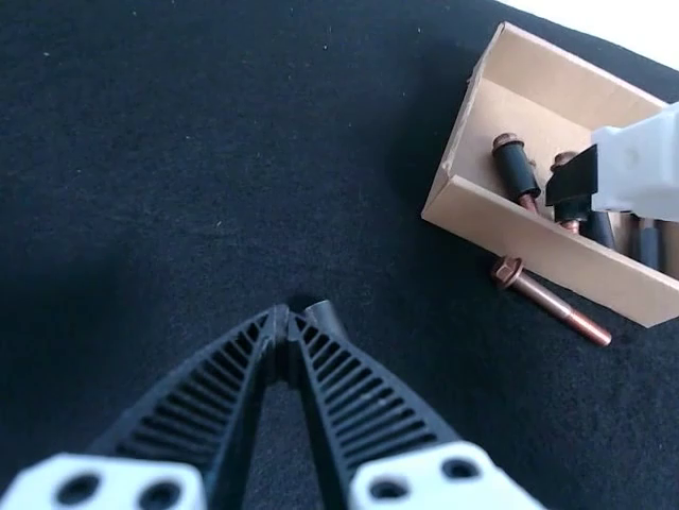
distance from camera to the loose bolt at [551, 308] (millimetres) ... 261
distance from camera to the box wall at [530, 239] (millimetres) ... 258
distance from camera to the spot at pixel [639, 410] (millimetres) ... 245
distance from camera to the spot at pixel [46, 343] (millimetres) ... 206
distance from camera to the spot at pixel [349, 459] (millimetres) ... 81
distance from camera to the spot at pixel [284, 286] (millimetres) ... 237
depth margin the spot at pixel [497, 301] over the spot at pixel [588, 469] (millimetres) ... 36
